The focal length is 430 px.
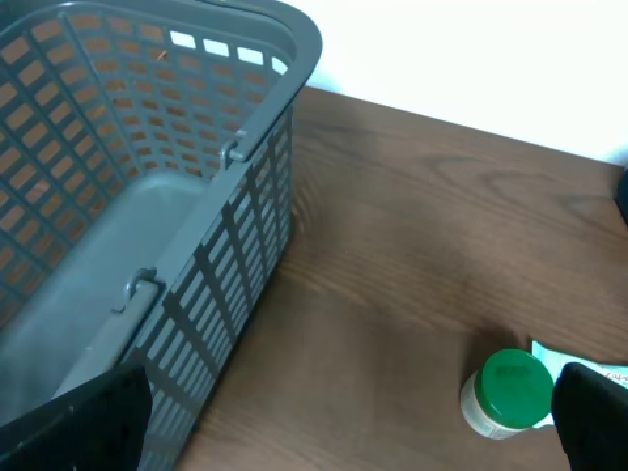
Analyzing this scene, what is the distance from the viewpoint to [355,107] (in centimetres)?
69.4

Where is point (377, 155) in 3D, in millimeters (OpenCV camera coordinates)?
(96, -121, 634)

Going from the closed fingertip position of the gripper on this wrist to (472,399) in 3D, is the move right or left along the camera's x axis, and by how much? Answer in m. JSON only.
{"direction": "right", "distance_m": 0.145}

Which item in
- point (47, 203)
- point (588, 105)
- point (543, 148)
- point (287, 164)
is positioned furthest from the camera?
point (543, 148)

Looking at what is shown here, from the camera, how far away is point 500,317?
484mm

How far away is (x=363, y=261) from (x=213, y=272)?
26.0 cm

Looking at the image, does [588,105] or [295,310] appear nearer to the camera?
[295,310]

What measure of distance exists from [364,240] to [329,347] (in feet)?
0.491

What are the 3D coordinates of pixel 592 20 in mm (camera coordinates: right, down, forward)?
(330, -256, 473)

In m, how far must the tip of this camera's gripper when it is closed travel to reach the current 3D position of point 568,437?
0.049

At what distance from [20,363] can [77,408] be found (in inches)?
18.92

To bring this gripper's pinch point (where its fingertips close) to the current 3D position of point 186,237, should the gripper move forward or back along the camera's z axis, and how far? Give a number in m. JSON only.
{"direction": "forward", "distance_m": 0.144}

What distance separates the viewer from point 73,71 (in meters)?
0.441

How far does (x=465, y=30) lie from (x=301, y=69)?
0.359 meters

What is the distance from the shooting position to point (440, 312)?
1.614 ft

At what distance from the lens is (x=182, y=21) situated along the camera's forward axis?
0.382 m

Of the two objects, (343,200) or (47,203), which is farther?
(343,200)

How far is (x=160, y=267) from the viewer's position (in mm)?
224

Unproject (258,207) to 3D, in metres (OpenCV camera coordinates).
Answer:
(-0.045, -0.023, 0.357)

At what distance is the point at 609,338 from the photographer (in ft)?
1.515

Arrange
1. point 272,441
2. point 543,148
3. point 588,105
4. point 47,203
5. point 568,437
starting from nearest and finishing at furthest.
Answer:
1. point 568,437
2. point 272,441
3. point 47,203
4. point 588,105
5. point 543,148

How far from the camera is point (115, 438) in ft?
0.295

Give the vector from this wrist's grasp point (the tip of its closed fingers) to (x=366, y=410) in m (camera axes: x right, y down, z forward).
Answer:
(0.049, 0.148, 0.343)

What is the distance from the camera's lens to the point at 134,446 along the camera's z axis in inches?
3.83

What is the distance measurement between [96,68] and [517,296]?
20.86 inches

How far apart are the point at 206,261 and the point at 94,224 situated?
31.7 cm

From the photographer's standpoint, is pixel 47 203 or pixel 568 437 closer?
pixel 568 437
